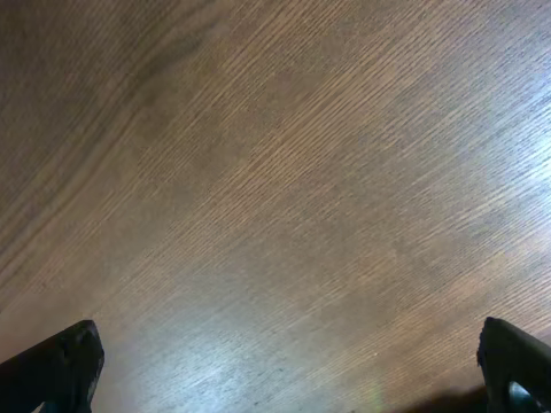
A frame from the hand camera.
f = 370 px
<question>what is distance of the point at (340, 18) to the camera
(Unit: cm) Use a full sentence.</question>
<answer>The estimated depth of the point at (340, 18) from the camera is 19.6 cm.</answer>
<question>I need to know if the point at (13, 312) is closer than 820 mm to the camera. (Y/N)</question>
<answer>Y</answer>
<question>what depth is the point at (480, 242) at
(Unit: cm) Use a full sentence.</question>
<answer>The point at (480, 242) appears at a camera distance of 23.2 cm.</answer>
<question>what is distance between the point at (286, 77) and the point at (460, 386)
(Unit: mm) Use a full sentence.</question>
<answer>The Euclidean distance from the point at (286, 77) to the point at (460, 386) measures 259 mm.</answer>
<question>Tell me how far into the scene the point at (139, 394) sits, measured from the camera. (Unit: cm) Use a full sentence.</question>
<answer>The depth of the point at (139, 394) is 34.4 cm.</answer>
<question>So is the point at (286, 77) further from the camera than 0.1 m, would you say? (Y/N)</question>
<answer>Y</answer>
